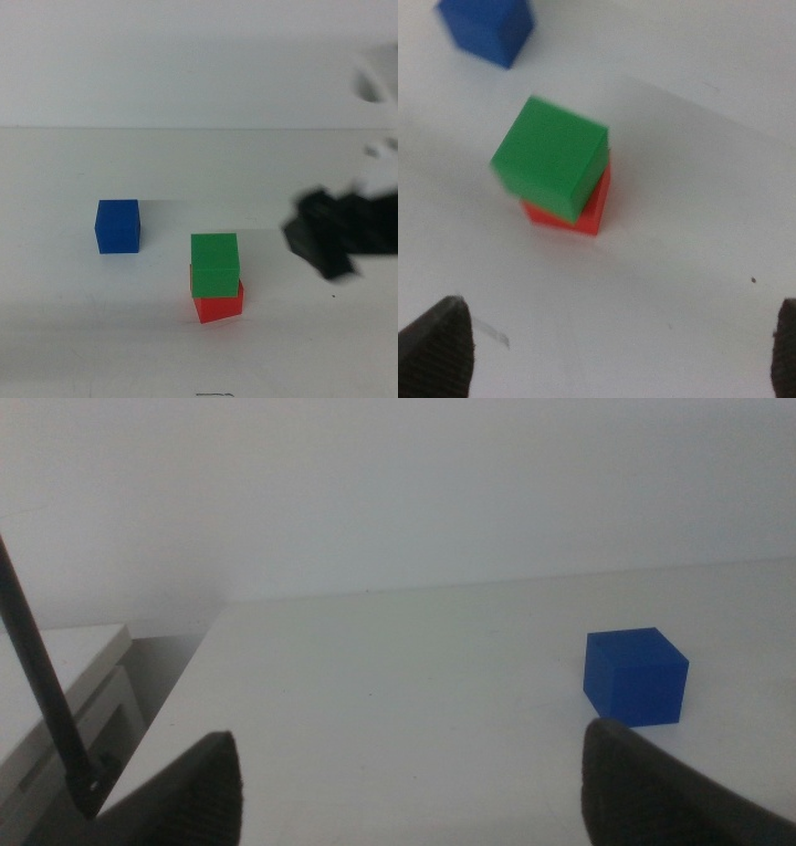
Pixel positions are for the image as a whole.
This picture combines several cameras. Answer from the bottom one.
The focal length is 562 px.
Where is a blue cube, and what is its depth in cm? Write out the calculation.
Location: (635, 677)
Edges: (585, 678), (686, 678)
Size in the image = 686 - 585 = 101 px
Real size ≈ 7.1 cm
Distance = focal length * real size / size in the image = 562 * 7.1 / 101 = 39.5 cm
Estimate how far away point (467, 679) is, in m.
0.48
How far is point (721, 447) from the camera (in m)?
0.59
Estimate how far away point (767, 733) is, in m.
0.38
